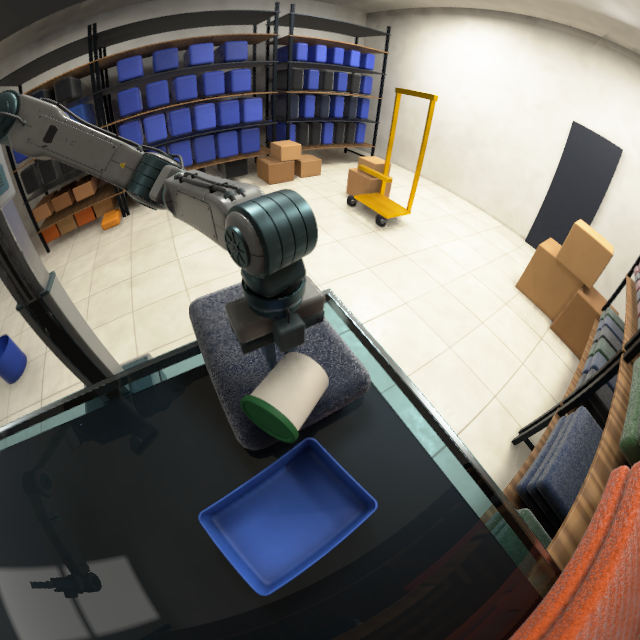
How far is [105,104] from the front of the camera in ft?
6.54

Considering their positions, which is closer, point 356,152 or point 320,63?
point 320,63

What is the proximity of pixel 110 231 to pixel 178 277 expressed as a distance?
5.470 ft

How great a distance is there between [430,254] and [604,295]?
2.57 meters

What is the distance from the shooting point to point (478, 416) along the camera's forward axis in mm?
1326

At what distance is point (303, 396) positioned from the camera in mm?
320

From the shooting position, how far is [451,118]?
3.01 m

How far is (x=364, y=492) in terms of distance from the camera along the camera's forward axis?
0.31 metres

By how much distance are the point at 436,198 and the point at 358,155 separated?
2.12m

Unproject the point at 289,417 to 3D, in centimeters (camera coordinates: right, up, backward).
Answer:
(-3.5, -11.2, -29.9)

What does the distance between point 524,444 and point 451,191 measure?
12.671 feet

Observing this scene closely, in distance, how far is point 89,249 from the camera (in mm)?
2255

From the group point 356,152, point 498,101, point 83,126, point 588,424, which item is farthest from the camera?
point 356,152

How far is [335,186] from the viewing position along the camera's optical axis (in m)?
3.32

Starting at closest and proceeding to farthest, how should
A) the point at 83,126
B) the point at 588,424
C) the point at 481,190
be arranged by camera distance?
the point at 83,126 < the point at 588,424 < the point at 481,190

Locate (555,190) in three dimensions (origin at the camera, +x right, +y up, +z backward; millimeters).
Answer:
(2914, 1603, -2211)

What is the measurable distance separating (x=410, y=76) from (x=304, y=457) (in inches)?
209.18

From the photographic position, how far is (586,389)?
75.3cm

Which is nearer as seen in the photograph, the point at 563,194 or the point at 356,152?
the point at 563,194

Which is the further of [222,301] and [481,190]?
[481,190]

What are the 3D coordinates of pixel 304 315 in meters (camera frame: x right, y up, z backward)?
(-0.018, 0.005, -0.320)

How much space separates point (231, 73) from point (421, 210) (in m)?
2.98

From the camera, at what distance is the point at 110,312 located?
5.497 feet
